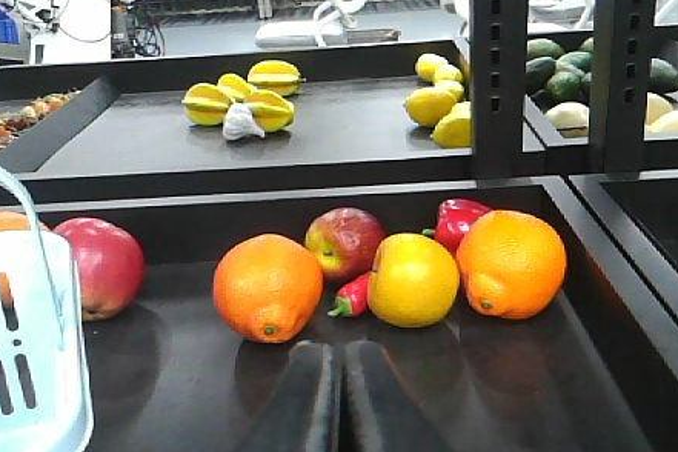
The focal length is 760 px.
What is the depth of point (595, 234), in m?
0.670
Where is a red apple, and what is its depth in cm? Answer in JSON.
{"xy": [109, 255], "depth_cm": 69.8}
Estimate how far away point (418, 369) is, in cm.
61.9
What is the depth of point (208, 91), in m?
1.321
